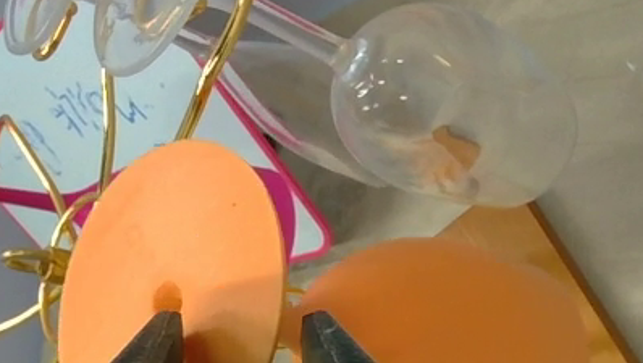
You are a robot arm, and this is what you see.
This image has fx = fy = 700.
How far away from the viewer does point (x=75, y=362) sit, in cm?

16.2

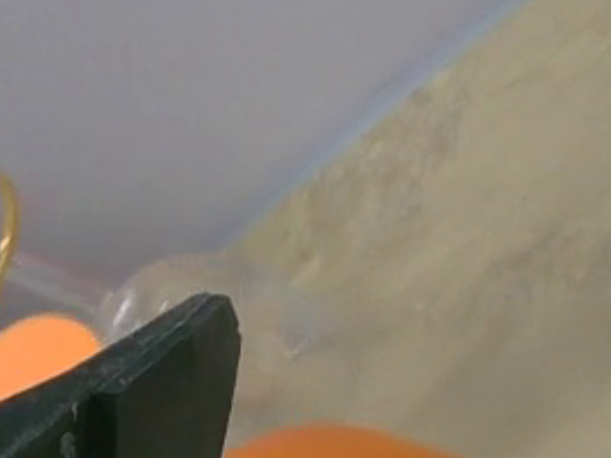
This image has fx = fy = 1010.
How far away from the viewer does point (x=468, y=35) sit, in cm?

67.0

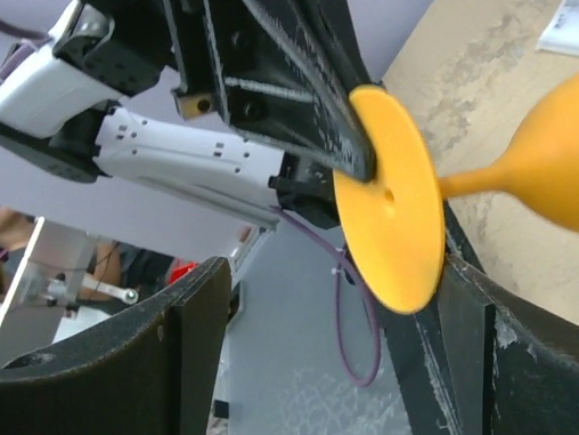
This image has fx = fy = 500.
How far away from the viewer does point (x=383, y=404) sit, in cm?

47.8

